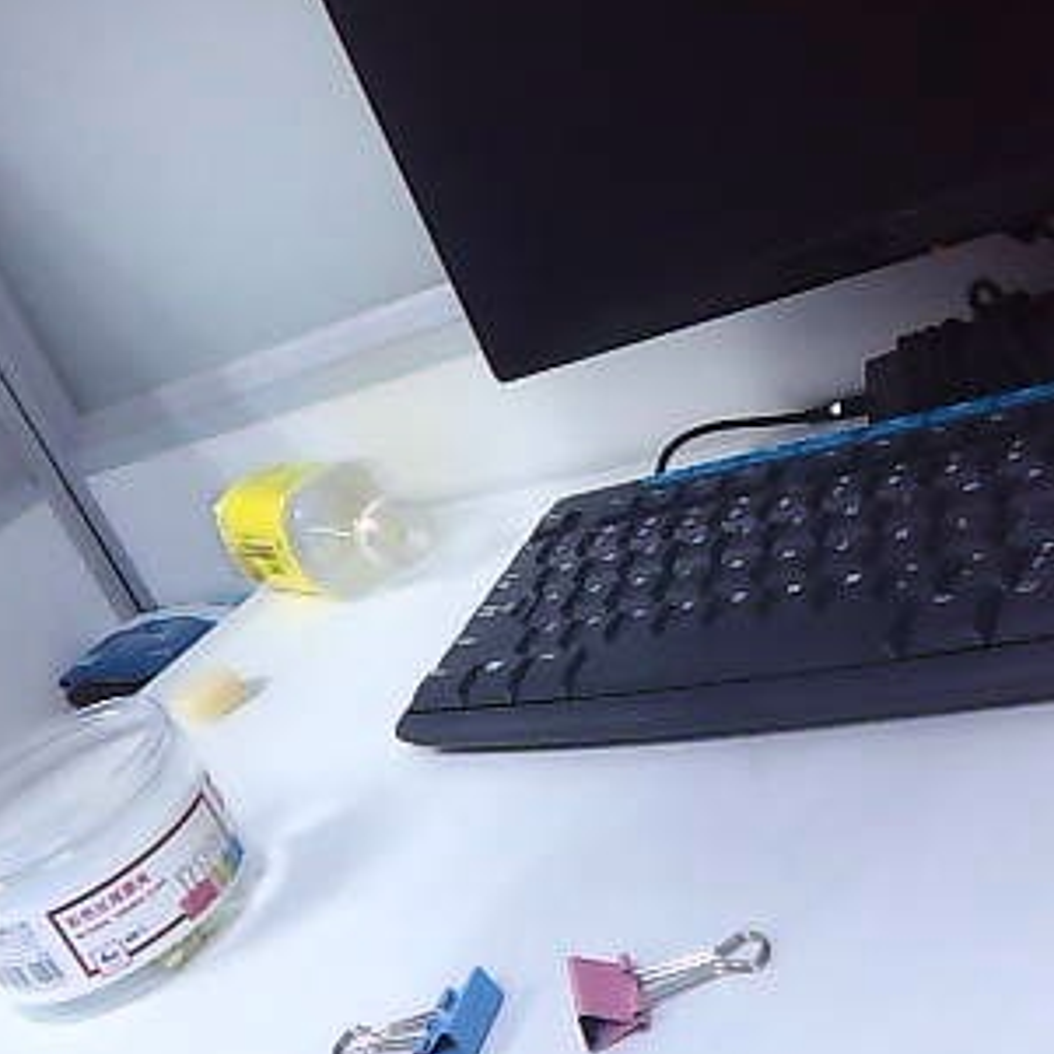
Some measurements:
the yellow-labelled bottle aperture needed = 2 inches.
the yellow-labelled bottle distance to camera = 29 inches.
